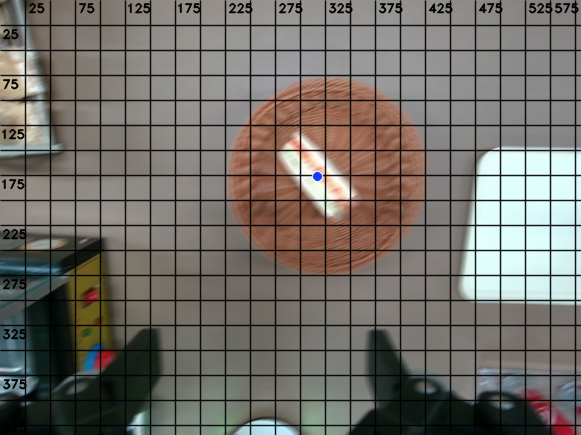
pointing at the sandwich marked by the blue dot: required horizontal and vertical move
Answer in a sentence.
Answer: To center the sandwich marked by the blue dot on the tool axis, the gripper moves 1.9 inches right and 2.4 inches up.
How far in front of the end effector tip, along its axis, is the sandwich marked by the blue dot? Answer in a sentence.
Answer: Looking down the gripper's axis, the fingertips are behind the sandwich marked by the blue dot by 13.2 inches.
